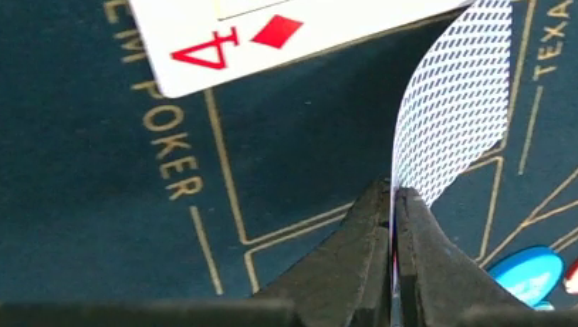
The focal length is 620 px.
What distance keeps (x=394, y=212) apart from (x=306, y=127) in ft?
0.146

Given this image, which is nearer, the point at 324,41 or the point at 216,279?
the point at 324,41

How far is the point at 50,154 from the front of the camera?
0.139 meters

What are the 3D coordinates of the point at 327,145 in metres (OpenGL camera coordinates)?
(0.011, 0.005, -0.166)

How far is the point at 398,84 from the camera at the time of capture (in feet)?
0.522

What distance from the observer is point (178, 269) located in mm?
179

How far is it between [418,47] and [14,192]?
9.7 centimetres

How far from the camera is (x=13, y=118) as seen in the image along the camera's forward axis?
0.428ft

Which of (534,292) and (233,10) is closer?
(233,10)

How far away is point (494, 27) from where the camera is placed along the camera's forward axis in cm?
15.4

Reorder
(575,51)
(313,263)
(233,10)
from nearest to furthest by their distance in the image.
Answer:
(313,263)
(233,10)
(575,51)

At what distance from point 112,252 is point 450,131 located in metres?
0.094

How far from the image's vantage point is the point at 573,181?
227 millimetres

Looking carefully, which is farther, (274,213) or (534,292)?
(534,292)

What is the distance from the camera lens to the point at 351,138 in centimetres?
16.7

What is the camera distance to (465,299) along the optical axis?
0.078 m

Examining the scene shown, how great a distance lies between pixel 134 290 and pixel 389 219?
8.9 centimetres

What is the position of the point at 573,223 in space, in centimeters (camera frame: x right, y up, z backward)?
(12.3, -2.7, -25.2)

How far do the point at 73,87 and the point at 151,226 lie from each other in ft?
0.155

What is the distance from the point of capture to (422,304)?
76 mm

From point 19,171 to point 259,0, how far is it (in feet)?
0.201

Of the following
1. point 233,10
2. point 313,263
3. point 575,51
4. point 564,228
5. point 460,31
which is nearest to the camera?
point 313,263

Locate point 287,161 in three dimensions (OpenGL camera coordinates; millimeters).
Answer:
(0, 1, -165)
